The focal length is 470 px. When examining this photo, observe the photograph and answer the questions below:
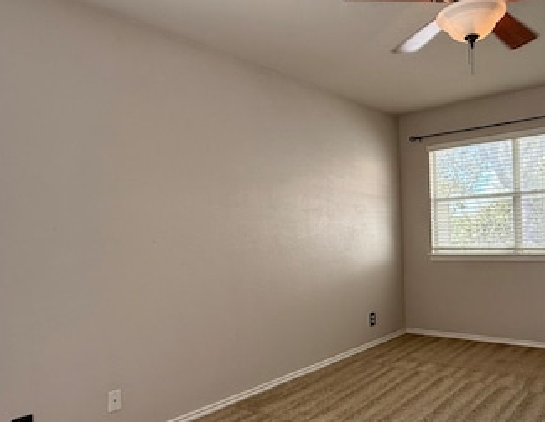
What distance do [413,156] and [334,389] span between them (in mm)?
2691

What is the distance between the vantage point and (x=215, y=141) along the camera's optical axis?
10.8 feet

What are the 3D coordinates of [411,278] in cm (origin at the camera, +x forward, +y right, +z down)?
(488, 154, 75)

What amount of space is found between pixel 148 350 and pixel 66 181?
3.42 feet

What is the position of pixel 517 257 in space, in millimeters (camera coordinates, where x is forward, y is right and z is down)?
(4065, 2326, 437)

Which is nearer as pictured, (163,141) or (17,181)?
(17,181)

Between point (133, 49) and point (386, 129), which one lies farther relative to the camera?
point (386, 129)

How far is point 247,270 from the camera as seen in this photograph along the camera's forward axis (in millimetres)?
3414

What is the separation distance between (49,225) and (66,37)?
97cm

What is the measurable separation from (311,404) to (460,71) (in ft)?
9.11

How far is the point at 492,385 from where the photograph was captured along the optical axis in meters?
3.07

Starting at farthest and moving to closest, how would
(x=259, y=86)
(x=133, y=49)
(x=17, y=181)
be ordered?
(x=259, y=86) > (x=133, y=49) > (x=17, y=181)

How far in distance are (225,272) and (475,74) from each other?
2.54 metres

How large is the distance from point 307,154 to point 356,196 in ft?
2.47

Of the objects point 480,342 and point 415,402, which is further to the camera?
point 480,342

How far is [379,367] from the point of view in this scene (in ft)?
12.2

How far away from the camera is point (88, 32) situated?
110 inches

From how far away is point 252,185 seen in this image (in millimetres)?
3497

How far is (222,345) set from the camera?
126 inches

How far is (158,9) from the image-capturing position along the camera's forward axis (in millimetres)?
2844

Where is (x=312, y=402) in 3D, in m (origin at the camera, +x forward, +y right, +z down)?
(3.08, 0.29, 1.31)

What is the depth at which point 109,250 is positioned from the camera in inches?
108

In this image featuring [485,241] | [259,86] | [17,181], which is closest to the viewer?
[17,181]
